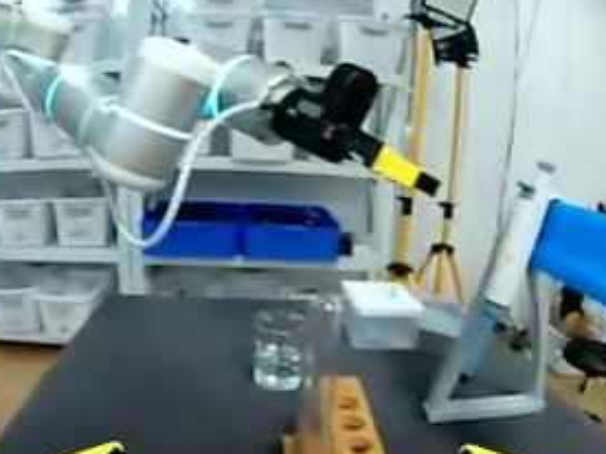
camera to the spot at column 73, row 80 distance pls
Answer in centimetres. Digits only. 57.5
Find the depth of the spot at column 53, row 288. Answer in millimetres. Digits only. 2050
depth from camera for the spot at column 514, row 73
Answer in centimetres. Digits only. 250.6
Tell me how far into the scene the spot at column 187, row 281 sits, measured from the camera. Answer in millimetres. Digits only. 2293
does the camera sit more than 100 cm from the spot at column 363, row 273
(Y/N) Y
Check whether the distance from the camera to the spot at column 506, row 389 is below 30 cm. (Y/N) N
